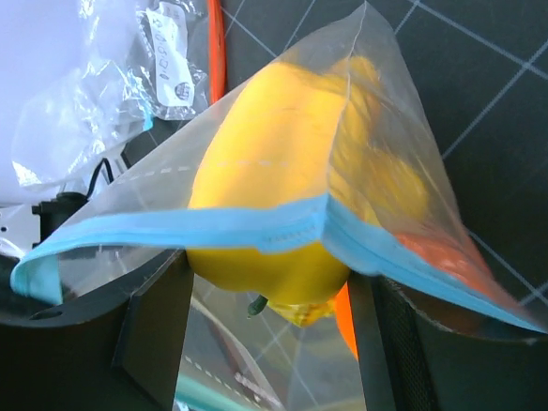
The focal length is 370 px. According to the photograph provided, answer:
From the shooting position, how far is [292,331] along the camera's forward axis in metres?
0.37

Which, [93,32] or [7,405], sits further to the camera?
[93,32]

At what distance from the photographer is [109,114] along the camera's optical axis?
1.675 ft

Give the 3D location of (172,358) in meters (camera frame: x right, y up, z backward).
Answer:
(-0.031, -0.047, -0.113)

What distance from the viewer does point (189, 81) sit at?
17.62 inches

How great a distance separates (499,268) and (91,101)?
530 millimetres

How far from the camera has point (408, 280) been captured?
99mm

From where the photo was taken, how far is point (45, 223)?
457 mm

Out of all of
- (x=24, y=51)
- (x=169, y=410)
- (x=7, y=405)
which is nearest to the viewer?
(x=7, y=405)

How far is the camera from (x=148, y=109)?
0.48 metres

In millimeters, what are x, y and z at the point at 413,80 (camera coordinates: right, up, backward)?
(114, 102, -296)

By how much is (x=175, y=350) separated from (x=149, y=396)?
23 millimetres

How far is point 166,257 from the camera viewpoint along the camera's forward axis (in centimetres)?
11.7

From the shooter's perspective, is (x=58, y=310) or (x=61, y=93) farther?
(x=61, y=93)

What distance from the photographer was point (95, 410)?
2.78 inches

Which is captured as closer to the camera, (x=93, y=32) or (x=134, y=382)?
(x=134, y=382)

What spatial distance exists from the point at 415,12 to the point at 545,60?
10.7 cm

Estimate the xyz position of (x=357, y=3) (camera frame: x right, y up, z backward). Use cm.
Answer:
(7.7, 18.5, -33.3)

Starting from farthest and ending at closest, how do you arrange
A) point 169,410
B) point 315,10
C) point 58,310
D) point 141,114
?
point 141,114 → point 315,10 → point 169,410 → point 58,310

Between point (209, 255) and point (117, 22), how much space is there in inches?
19.57

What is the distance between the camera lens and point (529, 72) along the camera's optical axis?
24.3 centimetres

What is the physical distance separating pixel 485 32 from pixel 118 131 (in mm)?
464

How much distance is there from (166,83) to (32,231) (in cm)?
24.3
